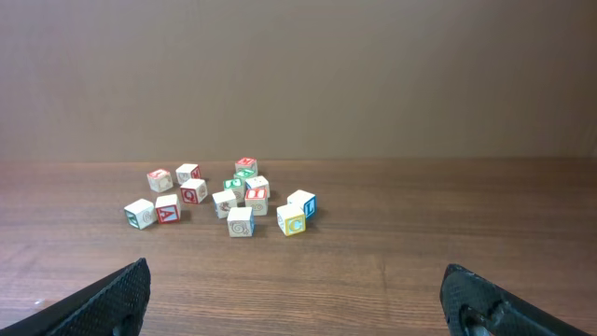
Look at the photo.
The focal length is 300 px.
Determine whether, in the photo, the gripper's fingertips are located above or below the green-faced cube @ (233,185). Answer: below
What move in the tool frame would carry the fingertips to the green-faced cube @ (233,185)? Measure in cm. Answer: 10.1 to the left; 15.6 down; 35.6 forward
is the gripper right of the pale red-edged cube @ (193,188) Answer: yes
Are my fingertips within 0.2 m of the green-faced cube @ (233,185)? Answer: no
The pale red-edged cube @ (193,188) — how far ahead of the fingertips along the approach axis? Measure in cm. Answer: 35.6
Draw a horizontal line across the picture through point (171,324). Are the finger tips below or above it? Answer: above
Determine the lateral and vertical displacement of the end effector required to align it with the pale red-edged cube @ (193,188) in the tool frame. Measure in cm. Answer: 16.7 to the left; 16.1 down
